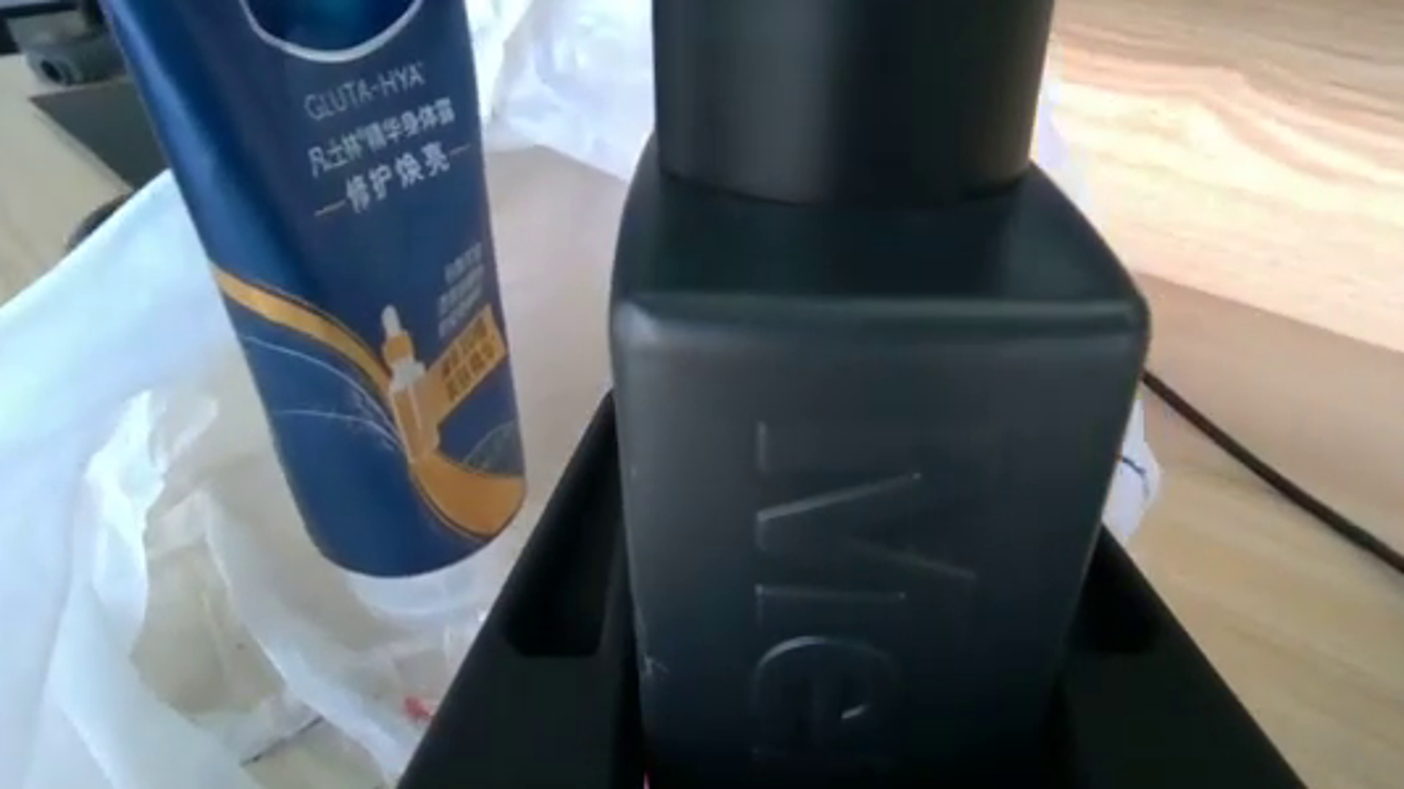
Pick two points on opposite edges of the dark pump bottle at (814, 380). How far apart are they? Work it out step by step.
Physical size: about 3.3 cm
Opposite edges: (616, 380), (1137, 380)
Size in the image = 1137 - 616 = 521 px
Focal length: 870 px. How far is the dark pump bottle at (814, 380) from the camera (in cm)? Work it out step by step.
Distance from the camera = focal length * physical size / size in the image = 870 * 3.3 / 521 = 5.5 cm
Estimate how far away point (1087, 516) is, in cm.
6.0
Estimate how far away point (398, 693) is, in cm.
21.3
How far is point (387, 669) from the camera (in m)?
0.216
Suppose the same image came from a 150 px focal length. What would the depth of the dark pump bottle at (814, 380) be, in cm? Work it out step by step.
Distance from the camera = focal length * physical size / size in the image = 150 * 3.3 / 521 = 1.0 cm
